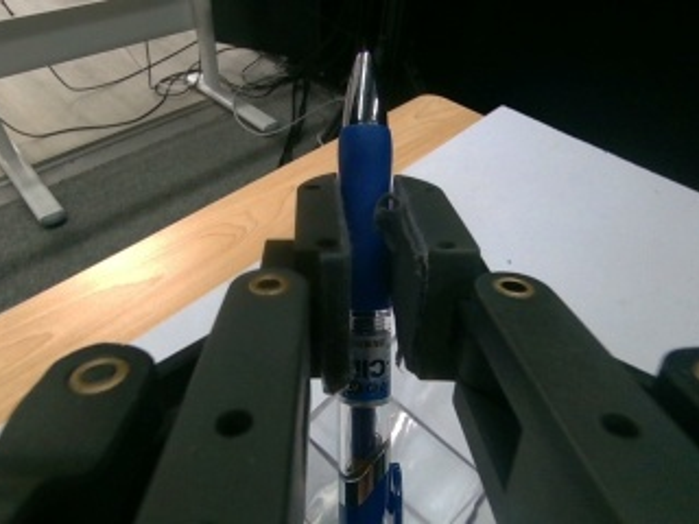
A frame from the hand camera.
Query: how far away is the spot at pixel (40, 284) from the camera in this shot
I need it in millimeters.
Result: 1114 millimeters
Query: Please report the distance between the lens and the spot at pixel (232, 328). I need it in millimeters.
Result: 68 millimeters
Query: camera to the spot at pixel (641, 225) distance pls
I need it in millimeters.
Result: 425 millimeters
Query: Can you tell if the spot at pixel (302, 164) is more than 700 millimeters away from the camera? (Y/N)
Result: N
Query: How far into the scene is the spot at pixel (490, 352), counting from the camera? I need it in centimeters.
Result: 7 centimeters
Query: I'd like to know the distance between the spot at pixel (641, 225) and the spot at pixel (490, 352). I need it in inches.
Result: 17 inches
